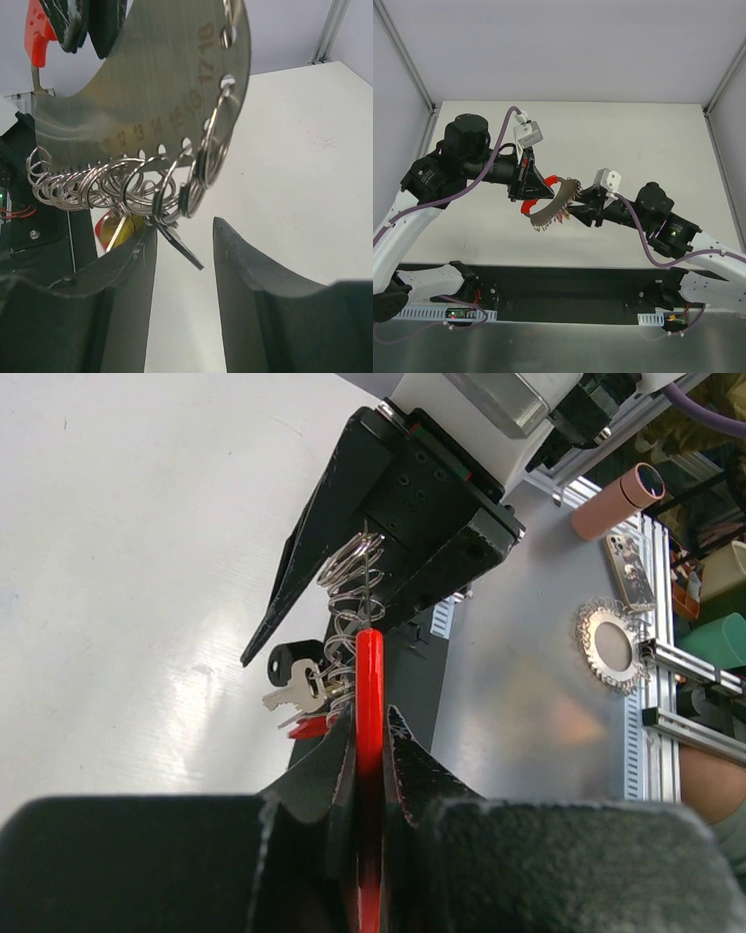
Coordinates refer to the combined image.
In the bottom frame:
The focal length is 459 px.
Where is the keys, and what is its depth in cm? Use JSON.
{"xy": [296, 688], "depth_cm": 22.8}
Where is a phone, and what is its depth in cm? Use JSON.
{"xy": [633, 569], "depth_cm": 83.1}
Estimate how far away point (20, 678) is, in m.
0.414
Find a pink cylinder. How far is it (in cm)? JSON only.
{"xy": [618, 498], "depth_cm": 73.0}
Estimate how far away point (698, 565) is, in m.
2.316
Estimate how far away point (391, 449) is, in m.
0.171
